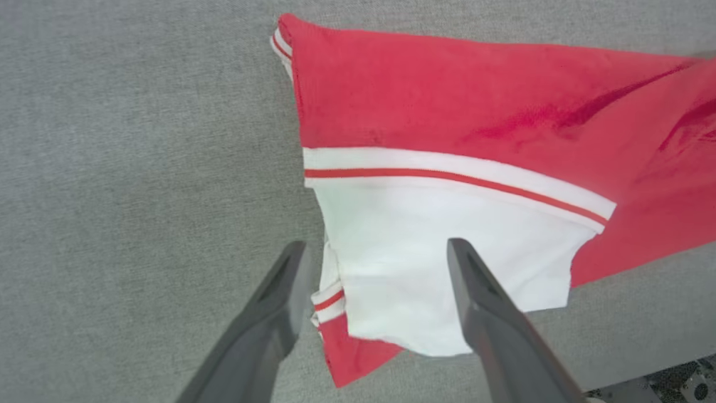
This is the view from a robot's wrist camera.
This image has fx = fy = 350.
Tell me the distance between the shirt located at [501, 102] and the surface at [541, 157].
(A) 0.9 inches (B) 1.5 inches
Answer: (B) 1.5 inches
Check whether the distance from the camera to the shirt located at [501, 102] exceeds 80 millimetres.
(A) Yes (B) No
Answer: (A) Yes
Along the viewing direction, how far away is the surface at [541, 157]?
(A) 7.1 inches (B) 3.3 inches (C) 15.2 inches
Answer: (A) 7.1 inches
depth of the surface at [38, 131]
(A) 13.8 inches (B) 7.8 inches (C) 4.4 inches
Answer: (B) 7.8 inches
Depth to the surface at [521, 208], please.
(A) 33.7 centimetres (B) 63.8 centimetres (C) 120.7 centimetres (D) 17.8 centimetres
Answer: (D) 17.8 centimetres
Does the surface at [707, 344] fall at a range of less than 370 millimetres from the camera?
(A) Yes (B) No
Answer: (A) Yes
